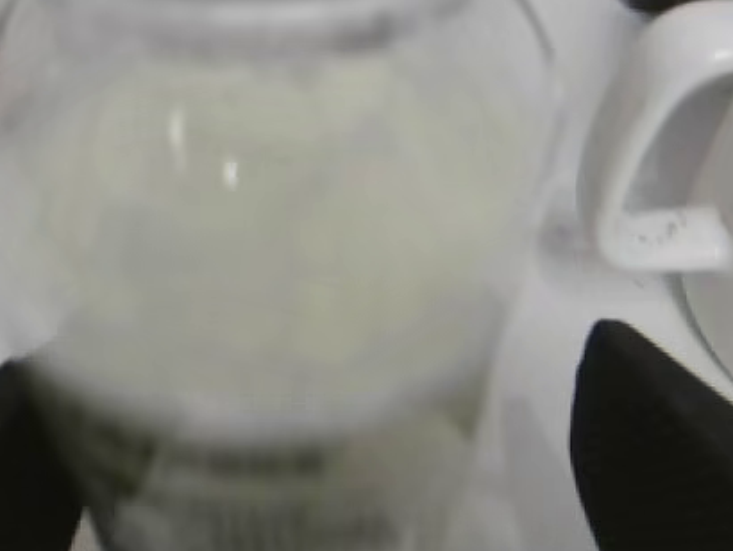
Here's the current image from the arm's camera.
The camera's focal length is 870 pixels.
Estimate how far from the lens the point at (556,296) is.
19.0 centimeters
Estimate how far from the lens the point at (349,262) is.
19.4 centimeters
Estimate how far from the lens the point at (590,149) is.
15.7 centimeters
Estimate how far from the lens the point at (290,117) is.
22.3 centimeters
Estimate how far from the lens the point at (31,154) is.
21.2 centimeters
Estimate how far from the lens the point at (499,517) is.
15.9 centimeters
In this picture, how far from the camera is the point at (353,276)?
19.1 centimeters
